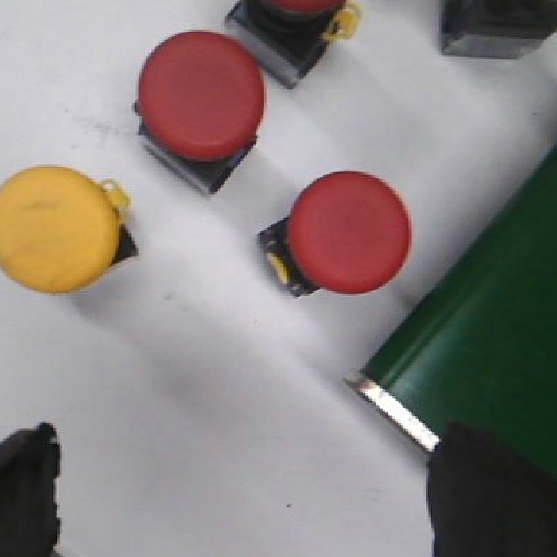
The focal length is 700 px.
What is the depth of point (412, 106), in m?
0.29
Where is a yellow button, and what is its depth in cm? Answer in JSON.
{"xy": [52, 218], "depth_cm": 20.7}
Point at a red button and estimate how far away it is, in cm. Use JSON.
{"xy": [201, 86], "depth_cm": 21.1}
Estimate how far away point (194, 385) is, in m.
0.29
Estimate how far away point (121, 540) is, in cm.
28.6
